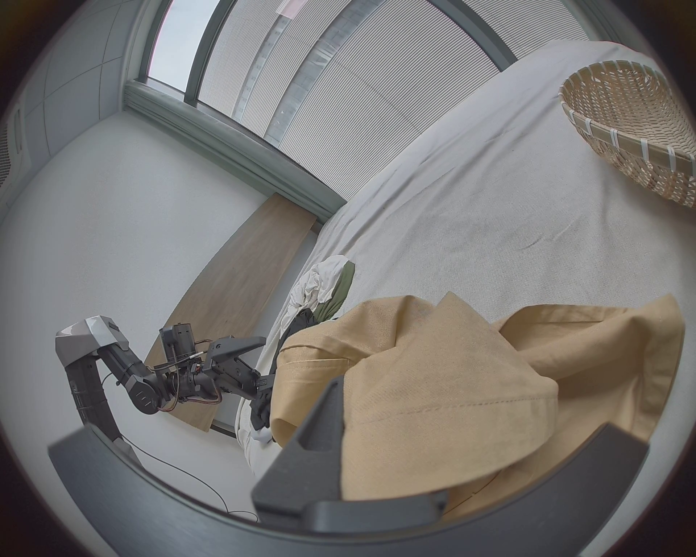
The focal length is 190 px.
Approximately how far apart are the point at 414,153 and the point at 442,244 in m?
0.635

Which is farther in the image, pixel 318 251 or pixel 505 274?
pixel 318 251

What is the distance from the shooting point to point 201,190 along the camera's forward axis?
1.029 metres

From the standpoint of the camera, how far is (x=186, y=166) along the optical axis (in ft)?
3.281

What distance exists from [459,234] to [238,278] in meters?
1.014

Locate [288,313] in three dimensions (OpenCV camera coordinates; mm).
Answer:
(-195, 116, 610)

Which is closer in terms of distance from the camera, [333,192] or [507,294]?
[507,294]

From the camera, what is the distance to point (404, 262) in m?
0.348

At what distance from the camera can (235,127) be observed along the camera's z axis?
102.9cm

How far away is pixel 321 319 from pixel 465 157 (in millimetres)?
539

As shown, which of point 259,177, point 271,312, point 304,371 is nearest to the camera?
point 304,371

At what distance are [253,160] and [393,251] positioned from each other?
1.265 metres

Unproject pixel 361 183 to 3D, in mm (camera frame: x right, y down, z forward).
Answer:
(105, -667, 1229)

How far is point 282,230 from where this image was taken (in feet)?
3.981

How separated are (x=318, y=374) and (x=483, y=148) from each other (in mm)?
508

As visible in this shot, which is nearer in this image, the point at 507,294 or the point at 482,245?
the point at 507,294

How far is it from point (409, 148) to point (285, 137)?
873 millimetres

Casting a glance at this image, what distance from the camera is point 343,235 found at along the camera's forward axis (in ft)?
2.621

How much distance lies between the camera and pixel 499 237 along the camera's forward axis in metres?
0.196

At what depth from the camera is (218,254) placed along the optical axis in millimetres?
914

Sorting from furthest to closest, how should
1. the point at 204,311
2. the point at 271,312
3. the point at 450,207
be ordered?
the point at 271,312 → the point at 204,311 → the point at 450,207

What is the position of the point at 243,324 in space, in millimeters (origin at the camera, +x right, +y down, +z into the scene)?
(-512, 225, 853)

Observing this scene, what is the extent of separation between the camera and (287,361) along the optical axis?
174 millimetres
